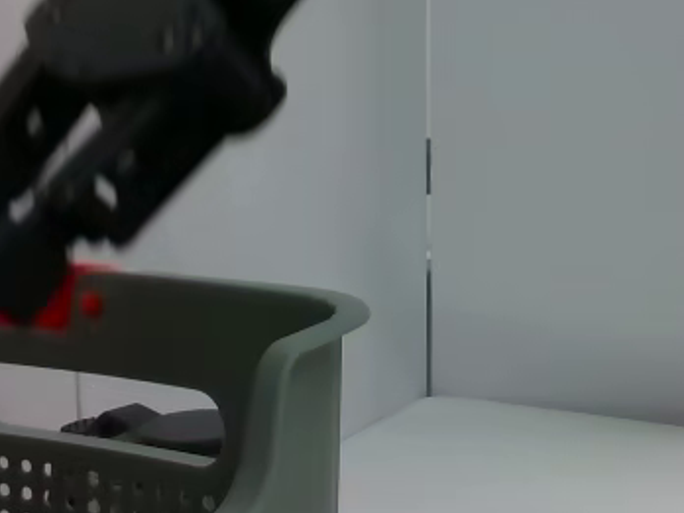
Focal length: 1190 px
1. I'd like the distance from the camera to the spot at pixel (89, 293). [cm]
42.0
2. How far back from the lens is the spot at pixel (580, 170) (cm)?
87.6
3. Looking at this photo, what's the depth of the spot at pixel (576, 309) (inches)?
35.0
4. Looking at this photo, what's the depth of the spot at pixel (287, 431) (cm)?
30.1
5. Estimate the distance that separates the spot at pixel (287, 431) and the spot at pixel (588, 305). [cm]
61.7
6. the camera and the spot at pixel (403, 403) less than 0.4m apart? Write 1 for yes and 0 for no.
0
